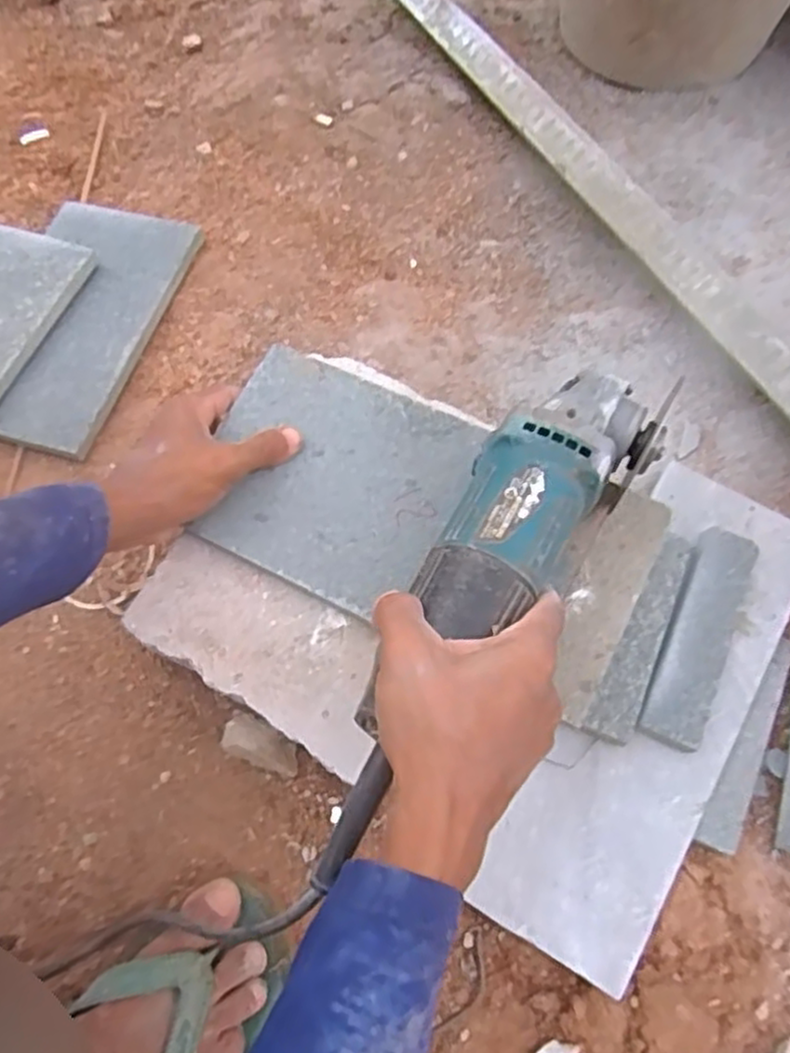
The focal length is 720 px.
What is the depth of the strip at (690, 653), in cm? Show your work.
Opposite edges: (735, 534), (667, 746)
Physical size: about 14.8 cm
Apparent size = sqrt((735 - 667)^2 + (746 - 534)^2) = 223 px
Depth = focal length * physical size / apparent size = 720 * 14.8 / 223 = 47.8 cm
